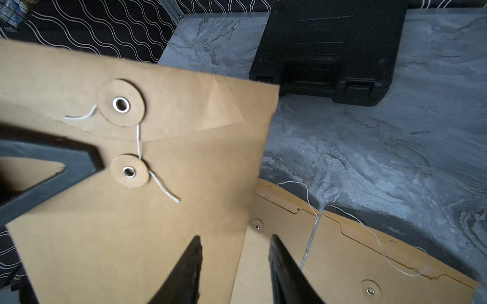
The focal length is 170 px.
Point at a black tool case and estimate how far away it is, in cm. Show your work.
Location: (327, 51)
Edge pixels: (263, 34), (396, 55)
Size in pixels = √((396 − 263)² + (55 − 34)²) = 135 px
Real size ≈ 23.2 cm
Distance from the camera = focal length × real size / size in pixels = 170 × 23.2 / 135 = 29.2 cm
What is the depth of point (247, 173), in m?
0.12
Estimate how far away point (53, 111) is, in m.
0.10
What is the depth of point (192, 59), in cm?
53.5
